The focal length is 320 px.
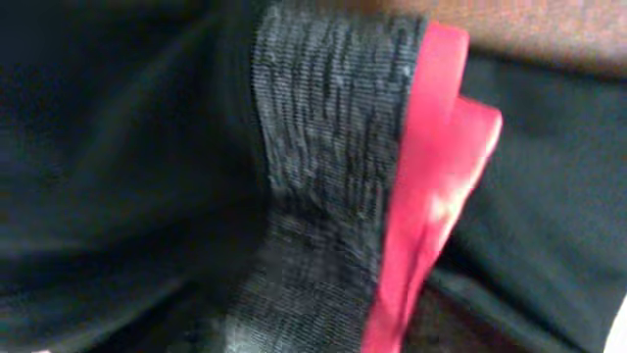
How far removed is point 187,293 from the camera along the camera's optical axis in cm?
7.7

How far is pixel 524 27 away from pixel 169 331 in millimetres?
124

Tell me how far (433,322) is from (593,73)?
8.6 centimetres

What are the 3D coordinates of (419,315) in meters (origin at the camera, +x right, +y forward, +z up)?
(0.029, 0.084, -0.037)

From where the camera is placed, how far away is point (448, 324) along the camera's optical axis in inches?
2.73

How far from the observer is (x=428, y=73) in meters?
0.072

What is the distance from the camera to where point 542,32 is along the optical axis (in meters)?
0.092

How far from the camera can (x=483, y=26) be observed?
0.314 ft

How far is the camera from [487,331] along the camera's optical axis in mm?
60

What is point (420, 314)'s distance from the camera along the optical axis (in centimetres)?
8.4

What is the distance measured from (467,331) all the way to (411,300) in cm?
2.2

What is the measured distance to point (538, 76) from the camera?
0.094 m

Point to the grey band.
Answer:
[333, 147]

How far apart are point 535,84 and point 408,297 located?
74 millimetres

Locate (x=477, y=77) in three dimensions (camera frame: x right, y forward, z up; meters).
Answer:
(0.052, 0.098, 0.030)
